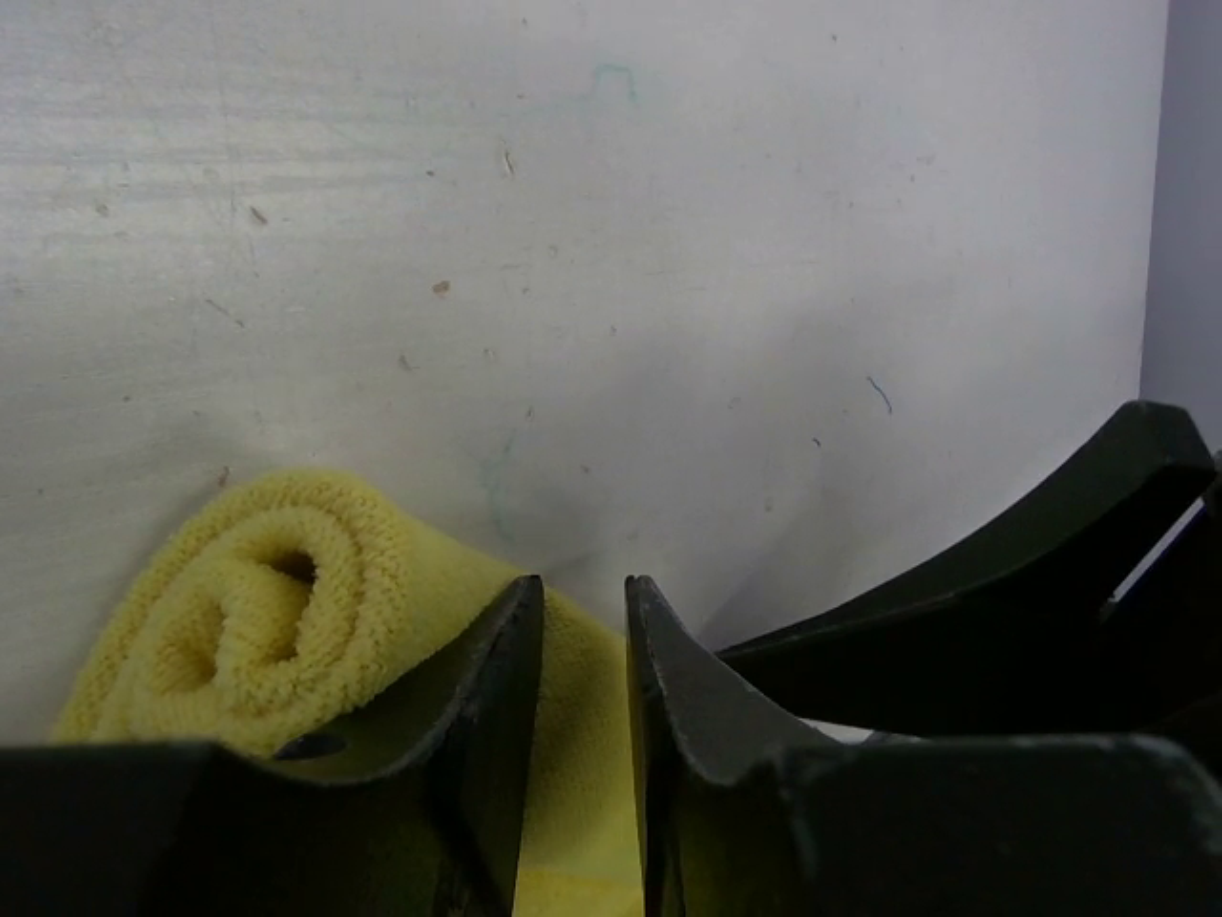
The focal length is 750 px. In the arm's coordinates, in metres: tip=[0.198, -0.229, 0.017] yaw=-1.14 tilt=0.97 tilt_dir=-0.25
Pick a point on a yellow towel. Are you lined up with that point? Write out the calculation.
Yellow towel: at (226, 650)
Where the gripper would land if it went straight down: (559, 579)
Error right in the image ≈ -0.066 m
Error up in the image ≈ 0.006 m, after correcting for the viewing angle (in raw pixels, the point is below the landing spot)
Image right, in the arm's axes = (cos(yaw), sin(yaw)) = (cos(-1.14), sin(-1.14)) = (0.418, -0.909)
Image up, in the arm's axes = (-sin(yaw), cos(yaw)) = (0.909, 0.418)
Move = error right · image right + error up · image up = -0.066 · (0.418, -0.909) + 0.006 · (0.909, 0.418) = (-0.022, 0.063) m
Goal = tip + move = (0.198, -0.229) + (-0.022, 0.063) = (0.176, -0.166) m
Length of the move = √((-0.022)² + 0.063²) = 0.067 m
Lined up (within 0.02 m)? 0.067 ≥ 0.02, so no
